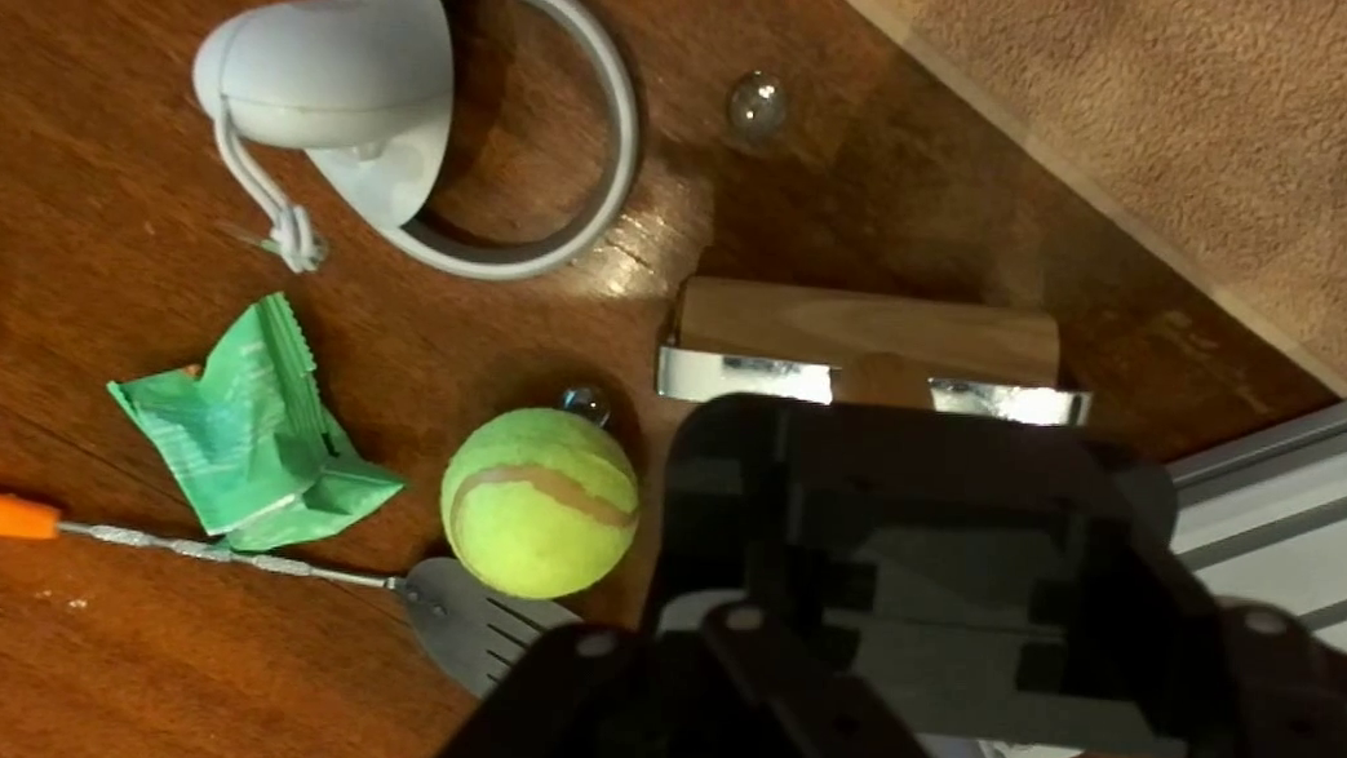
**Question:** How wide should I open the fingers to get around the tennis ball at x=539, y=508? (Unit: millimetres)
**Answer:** roughly 62 millimetres

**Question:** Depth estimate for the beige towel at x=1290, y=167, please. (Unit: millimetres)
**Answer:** Somewhere near 324 millimetres.

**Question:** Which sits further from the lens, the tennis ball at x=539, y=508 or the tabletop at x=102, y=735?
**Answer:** The tabletop sits farther back.

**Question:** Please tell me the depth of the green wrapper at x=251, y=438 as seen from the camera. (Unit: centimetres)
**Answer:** About 29.2 centimetres.

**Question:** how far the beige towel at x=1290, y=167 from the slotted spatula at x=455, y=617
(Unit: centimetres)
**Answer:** 33.6 centimetres

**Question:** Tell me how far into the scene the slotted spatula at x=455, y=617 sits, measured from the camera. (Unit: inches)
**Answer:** 13.8 inches from the camera.

